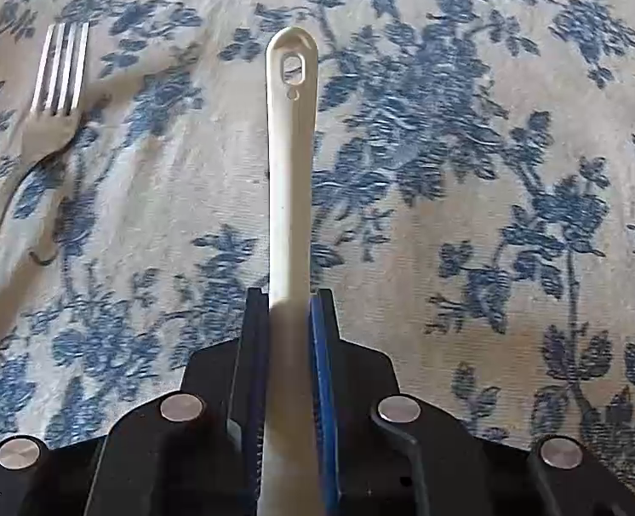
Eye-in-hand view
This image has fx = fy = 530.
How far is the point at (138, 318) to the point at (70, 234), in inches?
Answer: 1.7 in
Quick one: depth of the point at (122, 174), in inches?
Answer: 6.7 in
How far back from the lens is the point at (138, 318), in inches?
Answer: 5.9 in
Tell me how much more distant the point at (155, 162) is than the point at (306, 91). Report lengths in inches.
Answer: 1.2 in
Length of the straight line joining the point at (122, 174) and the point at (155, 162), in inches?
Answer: 0.5 in
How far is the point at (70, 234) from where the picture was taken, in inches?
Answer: 6.4 in
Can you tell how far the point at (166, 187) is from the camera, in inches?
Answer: 6.6 in
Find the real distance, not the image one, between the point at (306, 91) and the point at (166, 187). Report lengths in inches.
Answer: 2.3 in
